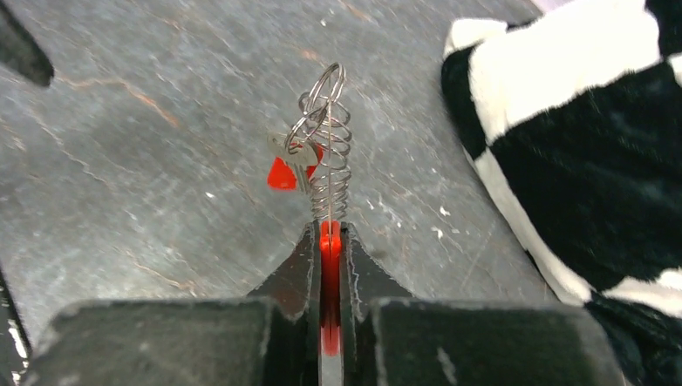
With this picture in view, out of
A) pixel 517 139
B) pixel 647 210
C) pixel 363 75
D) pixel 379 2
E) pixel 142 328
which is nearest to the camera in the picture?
pixel 142 328

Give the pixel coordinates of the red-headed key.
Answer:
(281, 175)

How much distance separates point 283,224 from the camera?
0.342 metres

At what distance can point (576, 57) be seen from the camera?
308 millimetres

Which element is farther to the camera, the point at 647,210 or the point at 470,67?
the point at 470,67

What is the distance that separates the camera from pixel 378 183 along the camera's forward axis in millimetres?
379

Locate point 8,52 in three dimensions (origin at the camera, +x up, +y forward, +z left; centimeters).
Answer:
(3.4, 8.9, 8.0)

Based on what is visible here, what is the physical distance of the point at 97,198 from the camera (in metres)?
0.317

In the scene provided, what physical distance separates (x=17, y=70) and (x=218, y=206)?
0.249m

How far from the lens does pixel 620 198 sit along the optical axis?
278mm

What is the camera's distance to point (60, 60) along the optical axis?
1.185 feet

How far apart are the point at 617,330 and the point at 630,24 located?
26.4 cm

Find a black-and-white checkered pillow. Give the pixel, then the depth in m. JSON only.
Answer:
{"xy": [596, 134], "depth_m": 0.283}

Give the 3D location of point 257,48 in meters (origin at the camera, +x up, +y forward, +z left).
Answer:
(0.161, 0.416, 0.093)

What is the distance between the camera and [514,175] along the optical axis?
33.5 centimetres

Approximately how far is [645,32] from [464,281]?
244 millimetres

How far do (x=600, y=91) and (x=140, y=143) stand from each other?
0.389m

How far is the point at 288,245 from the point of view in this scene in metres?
0.335

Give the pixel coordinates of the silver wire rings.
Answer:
[328, 139]

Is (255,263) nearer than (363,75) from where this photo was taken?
Yes
